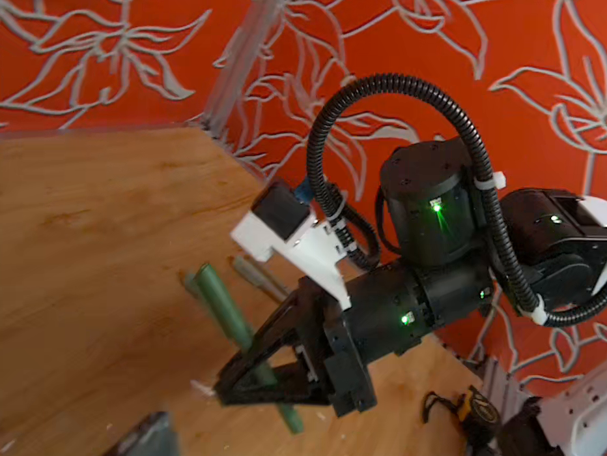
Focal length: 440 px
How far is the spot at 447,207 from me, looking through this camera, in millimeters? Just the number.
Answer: 260
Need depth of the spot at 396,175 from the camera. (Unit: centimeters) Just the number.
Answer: 27.8
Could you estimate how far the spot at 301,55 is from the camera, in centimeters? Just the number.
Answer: 86.6
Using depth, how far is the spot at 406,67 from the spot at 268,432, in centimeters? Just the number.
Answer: 58.4
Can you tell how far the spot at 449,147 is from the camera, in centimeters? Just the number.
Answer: 27.8
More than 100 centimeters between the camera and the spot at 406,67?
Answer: nope
